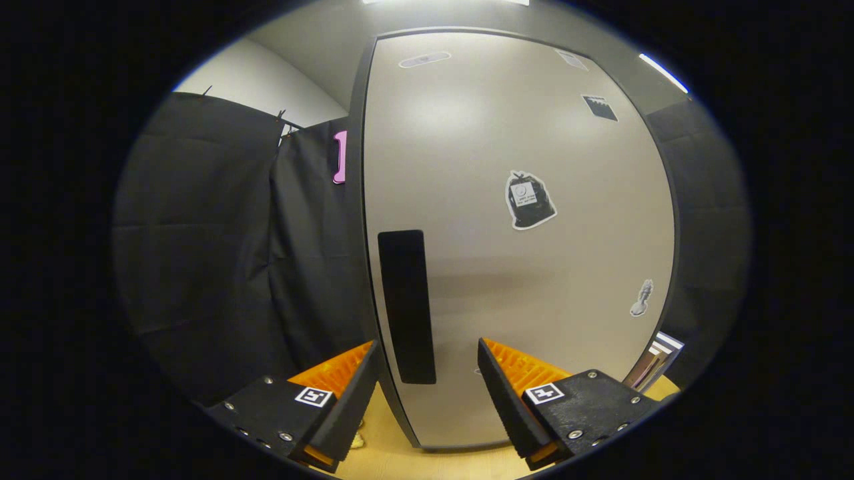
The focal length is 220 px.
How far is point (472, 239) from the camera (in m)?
0.16
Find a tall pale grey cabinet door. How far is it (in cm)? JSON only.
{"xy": [552, 276], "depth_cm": 16.2}
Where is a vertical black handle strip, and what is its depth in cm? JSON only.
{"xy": [407, 307], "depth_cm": 16.6}
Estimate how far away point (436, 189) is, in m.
0.16
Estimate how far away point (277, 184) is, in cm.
91.7
